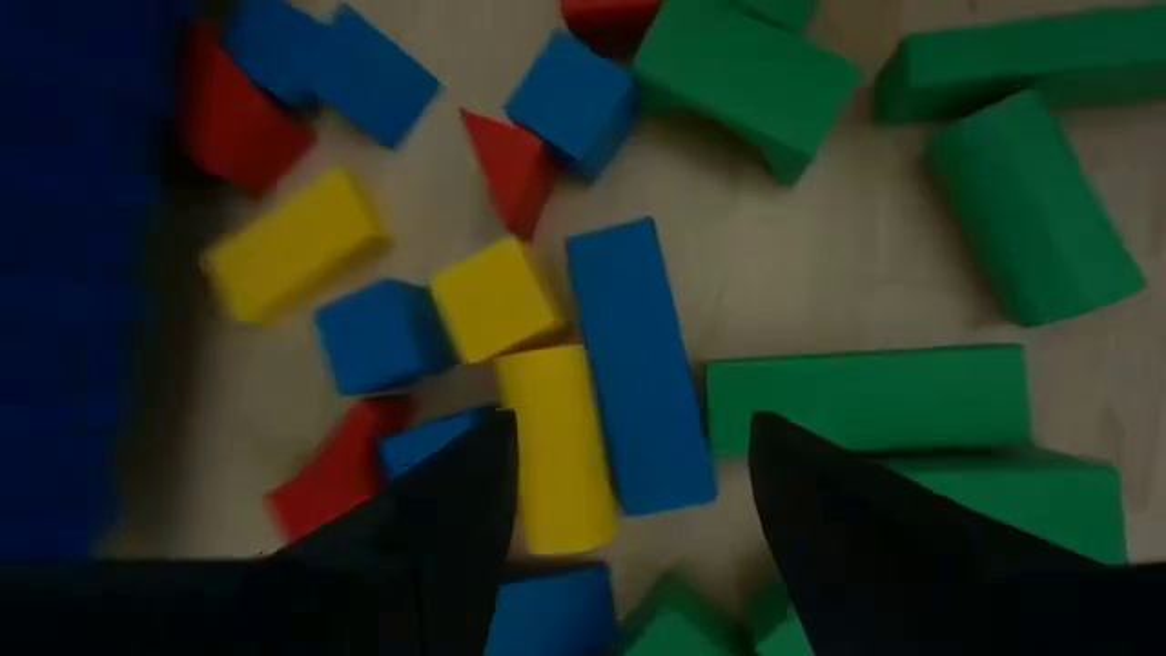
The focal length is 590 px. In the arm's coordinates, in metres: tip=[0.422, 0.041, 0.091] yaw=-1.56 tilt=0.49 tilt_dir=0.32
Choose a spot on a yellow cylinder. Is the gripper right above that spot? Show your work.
Yellow cylinder: at (554, 447)
Going straight down, the gripper lands at: (660, 423)
Gap right in the image ≈ -0.031 m
Gap up in the image ≈ -0.007 m
Image right, in the arm's axes = (cos(yaw), sin(yaw)) = (cos(-1.56), sin(-1.56)) = (0.011, -1.000)
Image up, in the arm's axes = (-sin(yaw), cos(yaw)) = (1.000, 0.011)
Move = gap right × image right + gap up × image up = -0.031 × (0.011, -1.000) + (-0.007) × (1.000, 0.011) = (-0.007, 0.031) m
New position = tip + move = (0.422, 0.041) + (-0.007, 0.031) = (0.415, 0.072) m
Distance to move = √((-0.007)² + 0.031²) = 0.032 m
Lined up (within 0.02 m)? 0.032 ≥ 0.02, so no
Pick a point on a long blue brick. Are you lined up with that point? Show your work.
Long blue brick: at (634, 365)
Going straight down, the gripper lands at: (660, 423)
Gap right in the image ≈ -0.008 m
Gap up in the image ≈ 0.017 m
Image right, in the arm's axes = (cos(yaw), sin(yaw)) = (cos(-1.56), sin(-1.56)) = (0.011, -1.000)
Image up, in the arm's axes = (-sin(yaw), cos(yaw)) = (1.000, 0.011)
Move = gap right × image right + gap up × image up = -0.008 × (0.011, -1.000) + 0.017 × (1.000, 0.011) = (0.017, 0.008) m
New position = tip + move = (0.422, 0.041) + (0.017, 0.008) = (0.439, 0.049) m
Distance to move = √(0.017² + 0.008²) = 0.019 m
Lined up (within 0.02 m)? 0.019 < 0.02, so yes
